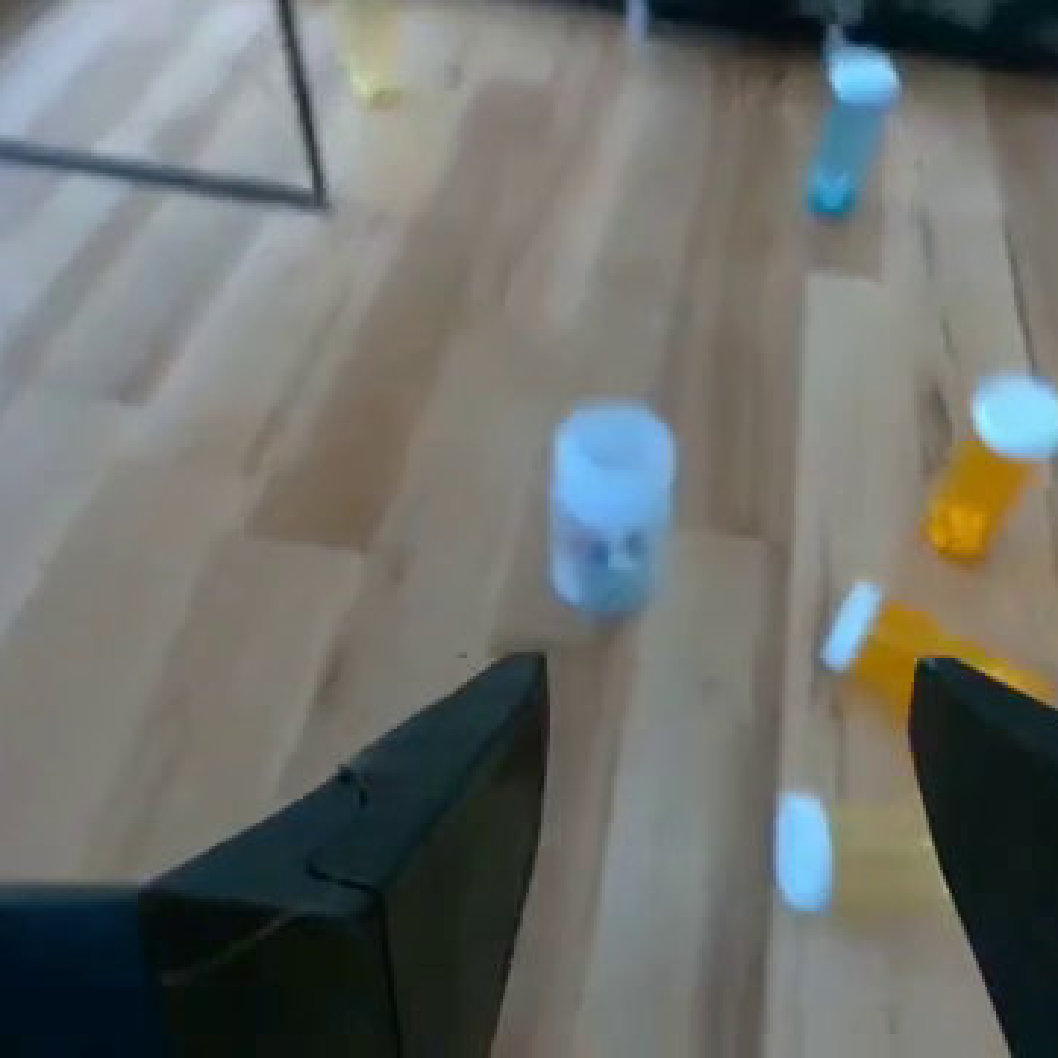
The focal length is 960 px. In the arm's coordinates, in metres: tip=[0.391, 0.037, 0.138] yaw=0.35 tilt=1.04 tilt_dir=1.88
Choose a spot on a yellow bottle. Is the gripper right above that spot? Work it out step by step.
Yellow bottle: pixel (1018, 407)
Going straight down, the gripper lands at: (655, 1019)
Gap right in the picture ≈ 0.098 m
Gap up in the picture ≈ 0.147 m
Picture right, in the arm's axes = (cos(yaw), sin(yaw)) = (cos(0.35), sin(0.35)) = (0.939, 0.343)
Picture up, in the arm's axes = (-sin(yaw), cos(yaw)) = (-0.343, 0.939)
Move = gap right × picture right + gap up × picture up = 0.098 × (0.939, 0.343) + 0.147 × (-0.343, 0.939) = (0.042, 0.172) m
New position = tip + move = (0.391, 0.037) + (0.042, 0.172) = (0.433, 0.209) m
Length of the move = √(0.042² + 0.172²) = 0.177 m
Lined up (within 0.02 m)? 0.177 ≥ 0.02, so no
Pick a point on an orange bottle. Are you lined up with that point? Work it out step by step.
Orange bottle: pixel (880, 636)
Going straight down, the gripper lands at: (655, 1019)
Gap right in the picture ≈ 0.061 m
Gap up in the picture ≈ 0.095 m
Picture right, in the arm's axes = (cos(yaw), sin(yaw)) = (cos(0.35), sin(0.35)) = (0.939, 0.343)
Picture up, in the arm's axes = (-sin(yaw), cos(yaw)) = (-0.343, 0.939)
Move = gap right × picture right + gap up × picture up = 0.061 × (0.939, 0.343) + 0.095 × (-0.343, 0.939) = (0.025, 0.110) m
New position = tip + move = (0.391, 0.037) + (0.025, 0.110) = (0.416, 0.147) m
Length of the move = √(0.025² + 0.110²) = 0.113 m
Lined up (within 0.02 m)? 0.113 ≥ 0.02, so no
